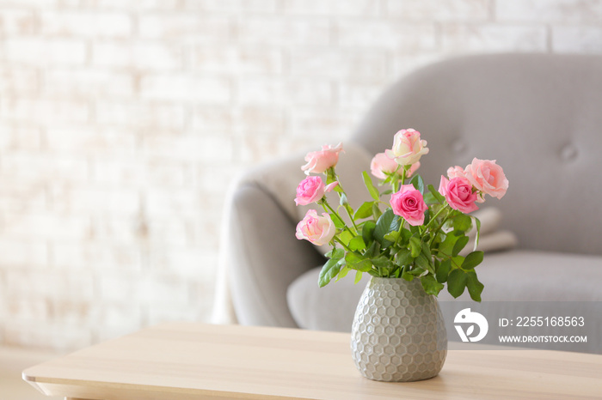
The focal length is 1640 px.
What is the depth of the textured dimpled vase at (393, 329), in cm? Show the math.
Edge pixels: (398, 278), (398, 381)
Actual span ≈ 15.4 cm
Span in pixels = 381 - 278 = 103 px
Distance = focal length * actual span / span in pixels = 1640 * 15.4 / 103 = 245.2 cm
